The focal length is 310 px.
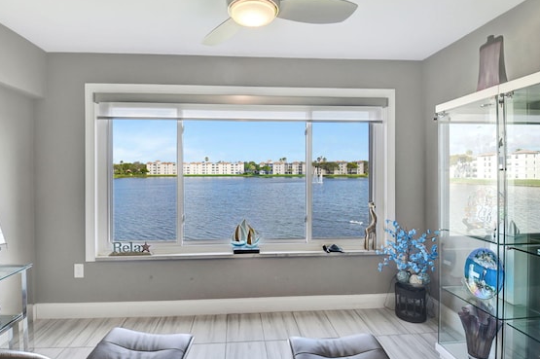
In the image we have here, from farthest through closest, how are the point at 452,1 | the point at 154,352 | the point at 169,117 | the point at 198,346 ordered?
the point at 169,117, the point at 198,346, the point at 452,1, the point at 154,352

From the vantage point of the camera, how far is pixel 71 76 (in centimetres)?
284

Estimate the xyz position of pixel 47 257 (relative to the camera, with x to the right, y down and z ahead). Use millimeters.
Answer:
(-2072, 723, 2870)

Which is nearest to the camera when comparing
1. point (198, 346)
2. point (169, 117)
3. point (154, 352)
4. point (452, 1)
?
point (154, 352)

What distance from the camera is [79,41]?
8.46 feet

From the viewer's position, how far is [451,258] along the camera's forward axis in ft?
8.02

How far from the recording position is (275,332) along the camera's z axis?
8.90 feet

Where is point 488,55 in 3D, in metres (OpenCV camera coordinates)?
(1.43, -0.81, 2.09)

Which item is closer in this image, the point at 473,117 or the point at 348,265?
the point at 473,117

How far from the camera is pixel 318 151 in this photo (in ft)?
10.8

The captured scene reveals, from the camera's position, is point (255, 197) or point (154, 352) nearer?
point (154, 352)

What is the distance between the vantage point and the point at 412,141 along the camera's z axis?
3221 mm

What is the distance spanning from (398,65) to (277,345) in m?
2.82

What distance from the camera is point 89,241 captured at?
9.45 feet

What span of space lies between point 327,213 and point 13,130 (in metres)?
2.97

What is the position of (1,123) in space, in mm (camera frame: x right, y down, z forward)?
(-2163, -454, 2444)

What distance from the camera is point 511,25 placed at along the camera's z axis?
7.26ft

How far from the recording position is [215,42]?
2.03 meters

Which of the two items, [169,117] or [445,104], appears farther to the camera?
[169,117]

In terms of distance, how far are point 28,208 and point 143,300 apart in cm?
133

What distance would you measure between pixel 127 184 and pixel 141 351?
1.78m

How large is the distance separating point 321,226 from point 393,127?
1.23 meters

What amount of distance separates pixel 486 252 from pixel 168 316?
2.64 meters
